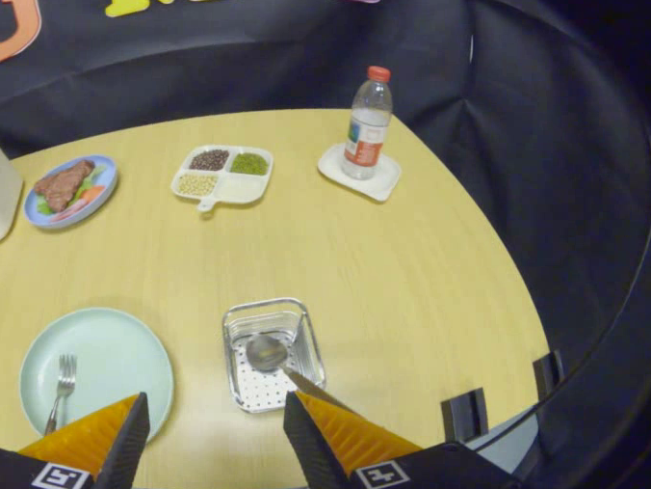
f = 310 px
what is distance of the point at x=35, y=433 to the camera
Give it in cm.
16.3 centimetres.

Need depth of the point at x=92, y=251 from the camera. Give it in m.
0.360 metres.

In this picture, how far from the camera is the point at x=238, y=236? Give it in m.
0.416 metres.

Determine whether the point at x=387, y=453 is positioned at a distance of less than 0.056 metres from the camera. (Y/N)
N.

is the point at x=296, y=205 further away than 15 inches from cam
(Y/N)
Y.

